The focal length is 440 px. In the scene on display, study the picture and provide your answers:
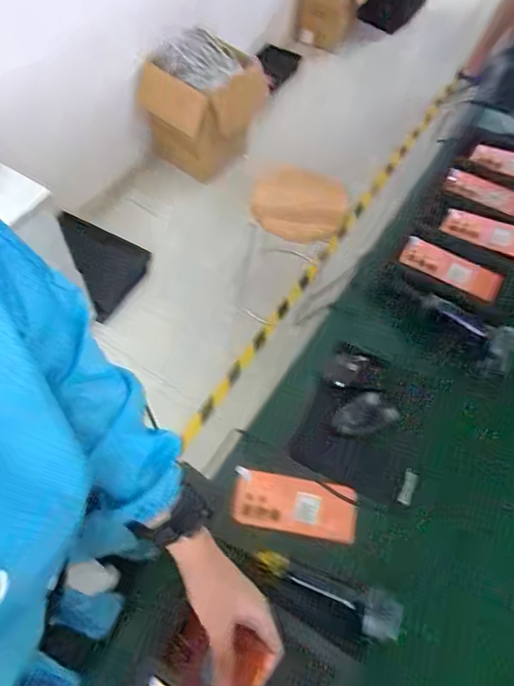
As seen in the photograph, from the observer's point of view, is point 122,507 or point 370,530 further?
point 370,530

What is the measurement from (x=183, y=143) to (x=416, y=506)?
1569 mm

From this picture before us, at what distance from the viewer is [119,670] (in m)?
0.47

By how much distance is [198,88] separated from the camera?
157.7cm

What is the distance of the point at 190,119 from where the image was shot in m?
1.64

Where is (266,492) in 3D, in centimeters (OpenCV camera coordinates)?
(1.2, 21.6, 63.0)

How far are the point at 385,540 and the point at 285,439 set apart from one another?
0.646ft

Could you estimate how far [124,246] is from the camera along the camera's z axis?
5.237 ft

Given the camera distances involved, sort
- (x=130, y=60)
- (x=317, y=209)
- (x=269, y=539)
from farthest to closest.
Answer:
(x=130, y=60) > (x=317, y=209) > (x=269, y=539)

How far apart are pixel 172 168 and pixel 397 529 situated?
1648 millimetres

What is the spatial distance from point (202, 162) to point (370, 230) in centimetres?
81.4

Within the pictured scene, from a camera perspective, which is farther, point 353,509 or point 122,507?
point 353,509

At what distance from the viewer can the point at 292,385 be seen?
740mm

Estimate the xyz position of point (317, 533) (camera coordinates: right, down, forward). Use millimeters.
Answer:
(83, 265, 611)

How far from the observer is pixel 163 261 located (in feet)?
6.04

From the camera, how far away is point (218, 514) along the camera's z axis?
0.61 metres

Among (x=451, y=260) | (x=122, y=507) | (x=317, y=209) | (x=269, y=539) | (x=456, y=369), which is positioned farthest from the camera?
(x=317, y=209)

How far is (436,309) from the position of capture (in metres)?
0.78

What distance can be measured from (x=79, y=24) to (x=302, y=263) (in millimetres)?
1250

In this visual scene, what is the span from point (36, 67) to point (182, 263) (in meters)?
1.02

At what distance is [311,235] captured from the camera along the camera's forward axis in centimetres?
129.4

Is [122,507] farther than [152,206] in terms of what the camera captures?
No

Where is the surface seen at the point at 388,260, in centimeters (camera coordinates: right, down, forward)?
(24.0, -15.0, 83.7)
